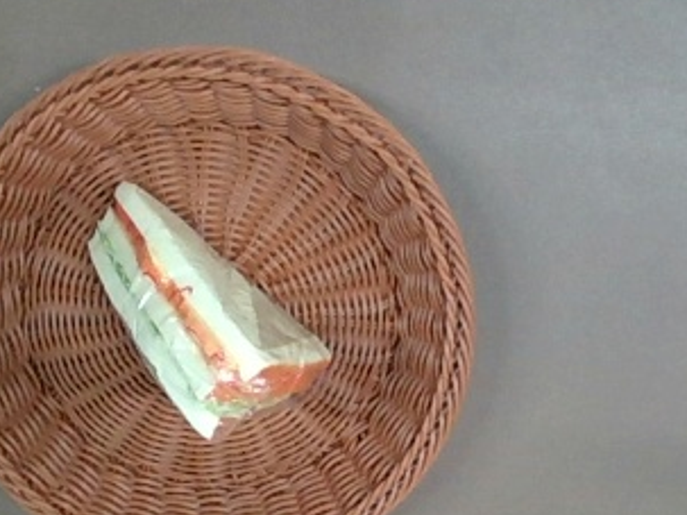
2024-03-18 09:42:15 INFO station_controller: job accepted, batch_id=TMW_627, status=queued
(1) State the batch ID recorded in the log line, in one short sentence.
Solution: The batch ID is TMW_627.
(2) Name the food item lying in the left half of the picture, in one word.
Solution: Sandwich
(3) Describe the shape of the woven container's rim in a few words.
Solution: Round, roughly circular
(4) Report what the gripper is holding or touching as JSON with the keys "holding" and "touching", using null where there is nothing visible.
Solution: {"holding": null, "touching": null}
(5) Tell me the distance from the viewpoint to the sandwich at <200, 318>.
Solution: About 41.7 centimeters
